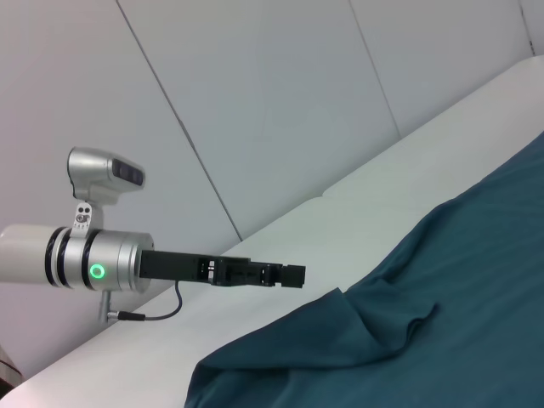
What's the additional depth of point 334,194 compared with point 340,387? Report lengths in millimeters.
Roughly 450 mm
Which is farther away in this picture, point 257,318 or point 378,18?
Point 378,18
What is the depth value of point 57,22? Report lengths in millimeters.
Roughly 719 mm
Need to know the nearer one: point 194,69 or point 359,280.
Point 359,280
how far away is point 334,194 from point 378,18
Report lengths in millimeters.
Roughly 332 mm
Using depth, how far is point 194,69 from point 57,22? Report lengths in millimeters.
Roughly 200 mm
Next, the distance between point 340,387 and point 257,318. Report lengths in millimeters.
Roughly 197 mm
